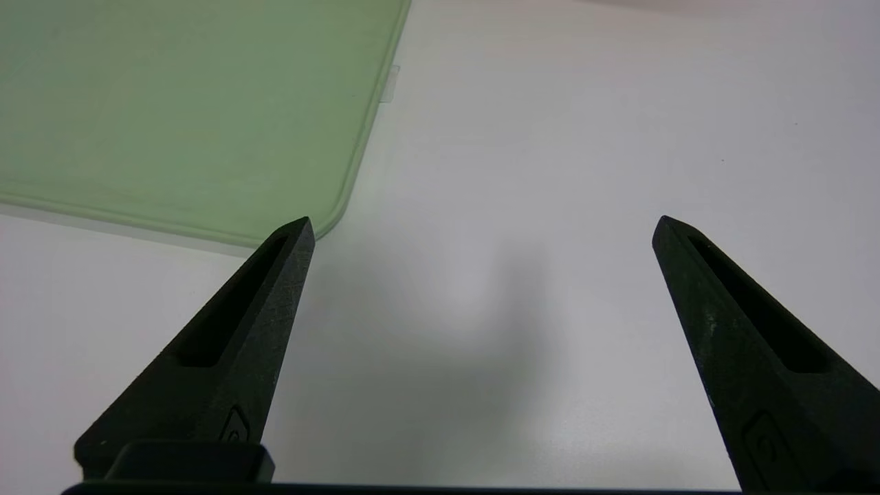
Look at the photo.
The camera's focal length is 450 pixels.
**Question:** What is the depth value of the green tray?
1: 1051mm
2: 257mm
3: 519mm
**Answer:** 2: 257mm

